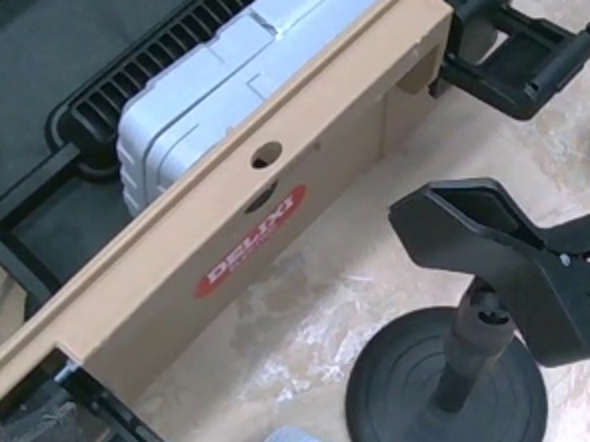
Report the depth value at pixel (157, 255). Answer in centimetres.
About 32.6 cm.
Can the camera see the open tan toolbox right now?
Yes.
